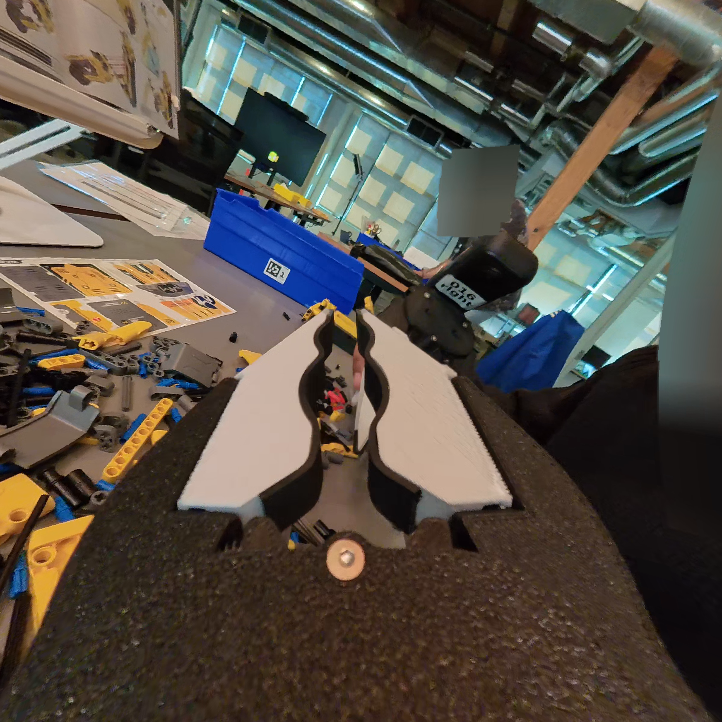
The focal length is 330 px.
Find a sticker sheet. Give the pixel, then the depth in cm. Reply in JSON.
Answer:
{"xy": [114, 289], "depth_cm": 31.5}

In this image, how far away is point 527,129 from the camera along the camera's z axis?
3.971m

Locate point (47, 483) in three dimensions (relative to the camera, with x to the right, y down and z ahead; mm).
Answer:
(-144, 56, 150)

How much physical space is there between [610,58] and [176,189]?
301.3cm

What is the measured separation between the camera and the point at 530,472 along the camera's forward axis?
0.072m

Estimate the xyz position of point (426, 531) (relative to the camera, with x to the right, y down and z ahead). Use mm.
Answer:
(11, 30, 61)

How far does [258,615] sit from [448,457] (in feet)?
0.148

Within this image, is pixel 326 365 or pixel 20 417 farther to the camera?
pixel 326 365

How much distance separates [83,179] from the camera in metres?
0.521

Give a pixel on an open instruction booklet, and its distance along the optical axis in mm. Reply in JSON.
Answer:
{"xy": [80, 35], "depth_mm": 246}

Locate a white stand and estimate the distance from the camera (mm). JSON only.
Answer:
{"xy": [15, 216], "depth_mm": 318}

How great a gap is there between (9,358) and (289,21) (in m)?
6.719

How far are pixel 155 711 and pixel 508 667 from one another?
42 millimetres

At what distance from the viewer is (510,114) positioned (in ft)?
12.478

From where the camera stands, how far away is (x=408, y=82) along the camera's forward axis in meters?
4.498

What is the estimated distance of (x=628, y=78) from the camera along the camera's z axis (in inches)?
91.32

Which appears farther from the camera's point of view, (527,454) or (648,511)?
(648,511)

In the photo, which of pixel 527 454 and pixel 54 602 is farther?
pixel 527 454

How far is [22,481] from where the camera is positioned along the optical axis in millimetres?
142

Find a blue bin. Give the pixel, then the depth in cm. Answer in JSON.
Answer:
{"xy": [286, 250], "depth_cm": 56.1}

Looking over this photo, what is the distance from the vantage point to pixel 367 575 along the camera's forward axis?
0.172 ft
